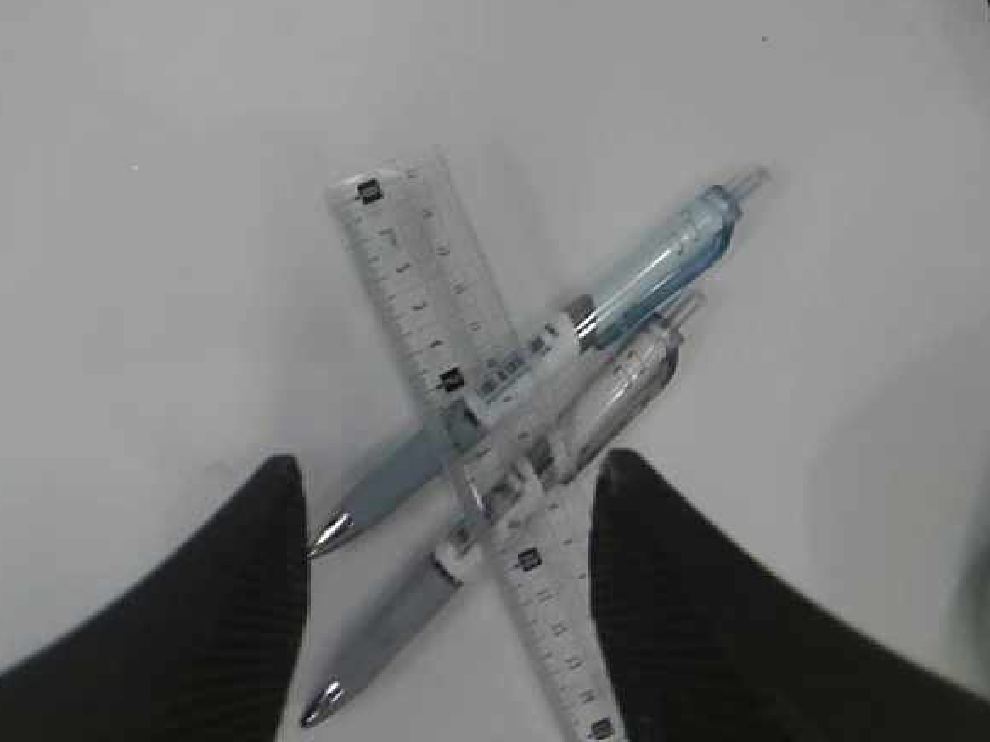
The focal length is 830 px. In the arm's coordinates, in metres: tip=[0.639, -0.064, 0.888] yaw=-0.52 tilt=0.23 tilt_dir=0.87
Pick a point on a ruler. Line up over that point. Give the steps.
Ruler: at (418, 257)
Spot straight below the gripper: (424, 339)
Gap right in the picture ≈ -0.002 m
Gap up in the picture ≈ 0.019 m
Picture right, in the arm's axes = (cos(yaw), sin(yaw)) = (cos(-0.52), sin(-0.52)) = (0.868, -0.497)
Picture up, in the arm's axes = (-sin(yaw), cos(yaw)) = (0.497, 0.868)
Move = gap right × picture right + gap up × picture up = -0.002 × (0.868, -0.497) + 0.019 × (0.497, 0.868) = (0.008, 0.017) m
Target = tip + move = (0.639, -0.064) + (0.008, 0.017) = (0.647, -0.047) m
Length of the move = √(0.008² + 0.017²) = 0.019 m
Already lined up (within 0.02 m)? 0.019 < 0.02, so yes
